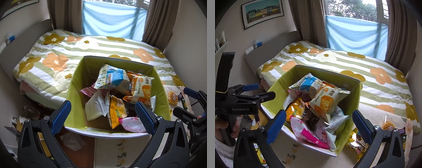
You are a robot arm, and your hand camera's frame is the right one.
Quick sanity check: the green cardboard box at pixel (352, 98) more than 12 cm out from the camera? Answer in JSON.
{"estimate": true}
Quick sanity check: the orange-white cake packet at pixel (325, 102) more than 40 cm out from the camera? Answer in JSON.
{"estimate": false}
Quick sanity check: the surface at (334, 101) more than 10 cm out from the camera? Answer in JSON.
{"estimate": true}
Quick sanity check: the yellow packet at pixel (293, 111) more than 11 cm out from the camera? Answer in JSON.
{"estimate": true}
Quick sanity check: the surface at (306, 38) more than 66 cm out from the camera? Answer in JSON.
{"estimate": true}
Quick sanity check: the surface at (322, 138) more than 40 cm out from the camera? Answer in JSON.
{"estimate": false}
